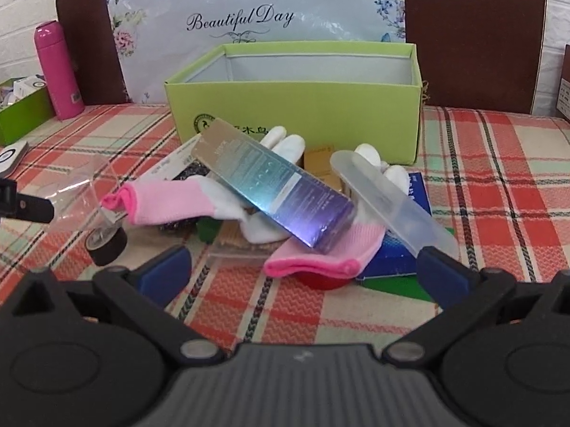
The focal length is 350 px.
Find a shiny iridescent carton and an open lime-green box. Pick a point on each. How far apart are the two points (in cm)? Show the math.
Shiny iridescent carton: pixel (274, 190), depth ~ 23.7 cm
Open lime-green box: pixel (297, 106), depth ~ 34.3 cm
Gap in the image plane ~ 7.5 cm
Depth gap = 34.3 - 23.7 = 10.6 cm
Distance = sqrt(gap in the image plane**2 + depth gap**2) = sqrt(7.5**2 + 10.6**2) = 13.0 cm
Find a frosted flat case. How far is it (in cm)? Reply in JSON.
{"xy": [391, 203], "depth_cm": 22.9}
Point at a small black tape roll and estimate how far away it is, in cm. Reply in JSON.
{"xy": [107, 238], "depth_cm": 26.4}
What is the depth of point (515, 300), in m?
0.074
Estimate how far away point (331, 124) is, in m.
0.345
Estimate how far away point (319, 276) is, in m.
0.234
